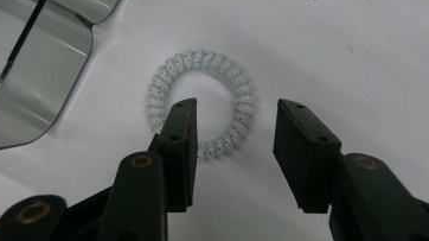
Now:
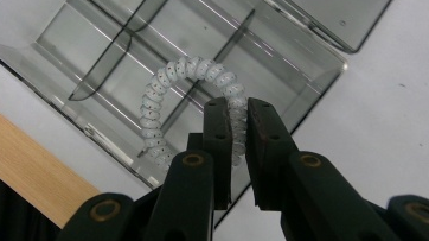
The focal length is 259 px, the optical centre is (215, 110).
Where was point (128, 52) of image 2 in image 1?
out of view
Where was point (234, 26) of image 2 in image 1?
out of view
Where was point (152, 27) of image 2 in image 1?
out of view
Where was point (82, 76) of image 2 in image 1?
out of view
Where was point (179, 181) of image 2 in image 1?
on the gripper
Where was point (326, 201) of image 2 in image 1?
on the gripper
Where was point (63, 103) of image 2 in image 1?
out of view
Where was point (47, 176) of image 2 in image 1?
out of view
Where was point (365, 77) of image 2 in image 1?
out of view
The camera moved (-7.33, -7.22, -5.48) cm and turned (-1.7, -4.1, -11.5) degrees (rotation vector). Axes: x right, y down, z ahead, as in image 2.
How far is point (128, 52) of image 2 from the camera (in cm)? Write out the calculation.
Same point in image 1: out of view, so can't triangulate
Estimated depth: about 18.7 cm
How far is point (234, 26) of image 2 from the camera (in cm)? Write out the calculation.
Same point in image 1: out of view, so can't triangulate
Estimated depth: about 18.4 cm
